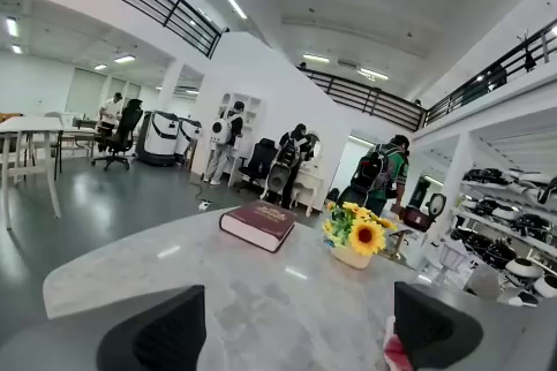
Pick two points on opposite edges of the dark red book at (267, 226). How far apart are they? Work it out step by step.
Real span ~ 15.8 cm
Edges: (232, 210), (287, 236)
Span in the image = sqrt((287 - 232)**2 + (236 - 210)**2) = 61 px
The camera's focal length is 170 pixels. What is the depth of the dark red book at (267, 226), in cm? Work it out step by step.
Depth = focal length * real span / span in the image = 170 * 15.8 / 61 = 44.0 cm
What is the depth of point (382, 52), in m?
4.317
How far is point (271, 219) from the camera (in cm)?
48.1
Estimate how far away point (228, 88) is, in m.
3.387
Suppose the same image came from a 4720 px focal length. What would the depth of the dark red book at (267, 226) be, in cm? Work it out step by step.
Depth = focal length * real span / span in the image = 4720 * 15.8 / 61 = 1222.6 cm
